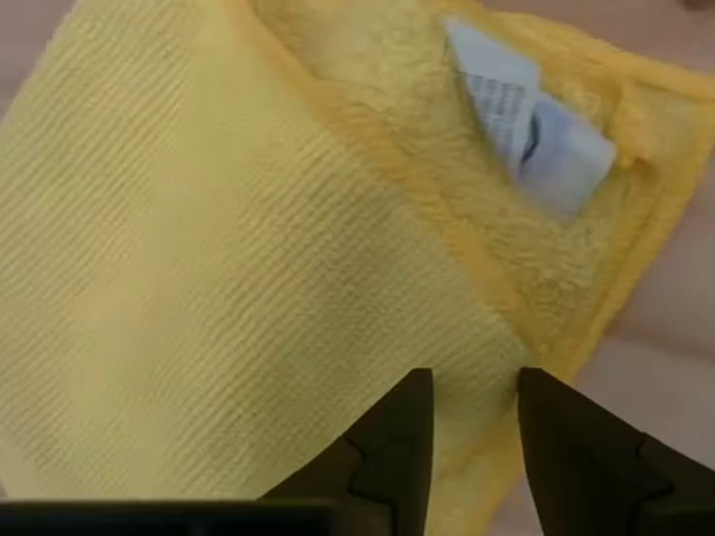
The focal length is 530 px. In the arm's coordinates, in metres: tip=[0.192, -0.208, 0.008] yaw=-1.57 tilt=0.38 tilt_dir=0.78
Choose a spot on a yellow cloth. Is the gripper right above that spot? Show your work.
Yellow cloth: at (239, 236)
Spot straight below the gripper: (483, 386)
Error right in the picture ≈ -0.049 m
Error up in the picture ≈ 0.031 m
Picture right, in the arm's axes = (cos(yaw), sin(yaw)) = (cos(-1.57), sin(-1.57)) = (0.001, -1.000)
Picture up, in the arm's axes = (-sin(yaw), cos(yaw)) = (1.000, 0.001)
Move = error right × picture right + error up × picture up = -0.049 × (0.001, -1.000) + 0.031 × (1.000, 0.001) = (0.031, 0.049) m
New position = tip + move = (0.192, -0.208) + (0.031, 0.049) = (0.223, -0.159) m
Length of the move = √(0.031² + 0.049²) = 0.058 m
Lined up (within 0.02 m)? 0.058 ≥ 0.02, so no
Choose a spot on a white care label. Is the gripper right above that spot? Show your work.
White care label: at (555, 152)
Spot straight below the gripper: (483, 386)
Error right in the picture ≈ 0.014 m
Error up in the picture ≈ 0.047 m
Picture right, in the arm's axes = (cos(yaw), sin(yaw)) = (cos(-1.57), sin(-1.57)) = (0.001, -1.000)
Picture up, in the arm's axes = (-sin(yaw), cos(yaw)) = (1.000, 0.001)
Move = error right × picture right + error up × picture up = 0.014 × (0.001, -1.000) + 0.047 × (1.000, 0.001) = (0.047, -0.014) m
New position = tip + move = (0.192, -0.208) + (0.047, -0.014) = (0.239, -0.222) m
Length of the move = √(0.047² + (-0.014)²) = 0.049 m
Lined up (within 0.02 m)? 0.049 ≥ 0.02, so no
